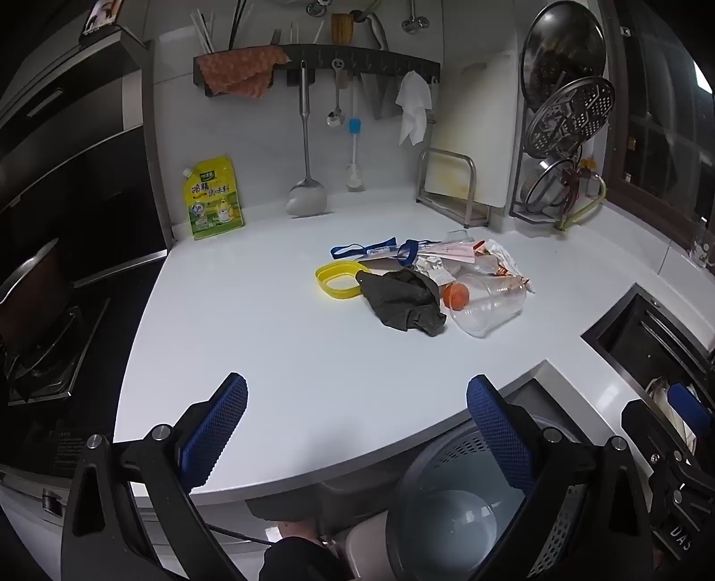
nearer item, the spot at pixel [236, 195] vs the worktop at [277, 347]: worktop at [277, 347]
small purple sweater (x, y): not in frame
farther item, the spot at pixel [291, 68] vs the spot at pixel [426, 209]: spot at pixel [426, 209]
